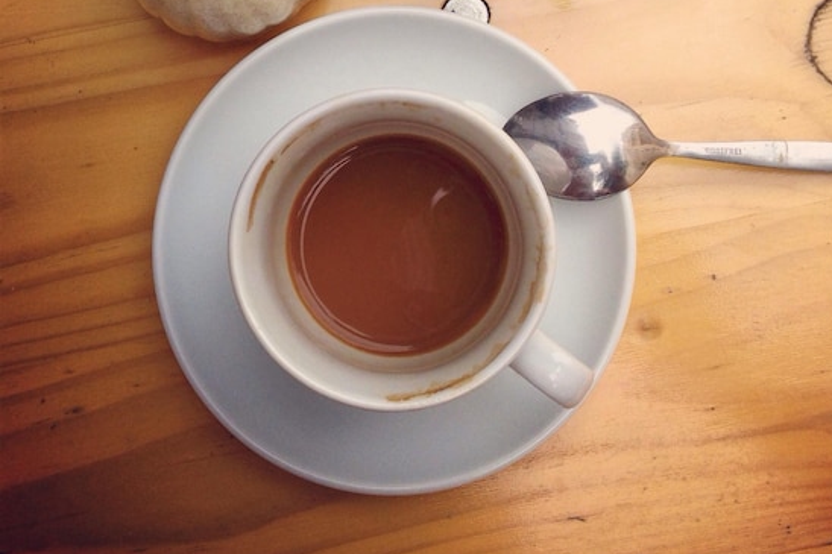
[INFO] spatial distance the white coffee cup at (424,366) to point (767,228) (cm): 12.6
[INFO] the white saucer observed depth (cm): 39.4
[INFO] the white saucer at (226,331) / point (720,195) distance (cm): 16.4
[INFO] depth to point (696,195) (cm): 42.5
